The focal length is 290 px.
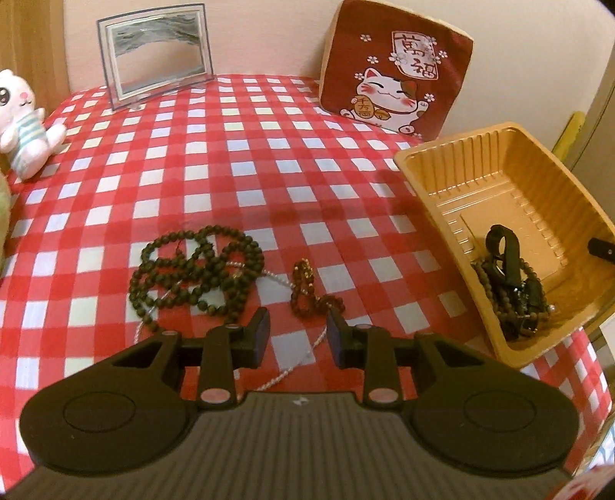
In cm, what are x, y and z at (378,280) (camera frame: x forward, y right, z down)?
(25.0, 7.1, 3.3)

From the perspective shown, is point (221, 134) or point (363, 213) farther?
point (221, 134)

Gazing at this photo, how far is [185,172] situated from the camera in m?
0.30

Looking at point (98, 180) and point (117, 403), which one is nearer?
point (117, 403)

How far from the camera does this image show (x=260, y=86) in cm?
50.3

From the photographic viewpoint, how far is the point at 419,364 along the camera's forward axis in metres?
0.08

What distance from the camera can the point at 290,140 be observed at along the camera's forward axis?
37.8 cm

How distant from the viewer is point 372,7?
1.021ft

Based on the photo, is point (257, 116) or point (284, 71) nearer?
point (257, 116)

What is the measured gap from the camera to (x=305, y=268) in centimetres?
24.1

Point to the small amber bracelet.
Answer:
(308, 287)

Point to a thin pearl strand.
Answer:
[275, 380]

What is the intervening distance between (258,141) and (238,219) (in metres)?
0.15

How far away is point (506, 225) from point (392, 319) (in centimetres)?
20.3

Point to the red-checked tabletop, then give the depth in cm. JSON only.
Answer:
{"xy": [269, 154], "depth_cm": 34.8}

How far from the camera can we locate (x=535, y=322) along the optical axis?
6.89 inches

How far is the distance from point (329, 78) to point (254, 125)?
15.5 centimetres

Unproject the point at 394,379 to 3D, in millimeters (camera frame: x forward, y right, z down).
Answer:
(66, 25, 35)

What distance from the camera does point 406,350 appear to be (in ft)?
0.29

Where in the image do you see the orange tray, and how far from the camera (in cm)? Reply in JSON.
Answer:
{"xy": [431, 169], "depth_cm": 32.1}

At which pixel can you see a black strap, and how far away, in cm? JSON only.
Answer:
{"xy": [511, 285], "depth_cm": 21.1}

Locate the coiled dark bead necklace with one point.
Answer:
(198, 269)

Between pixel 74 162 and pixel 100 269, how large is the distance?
20.1 centimetres
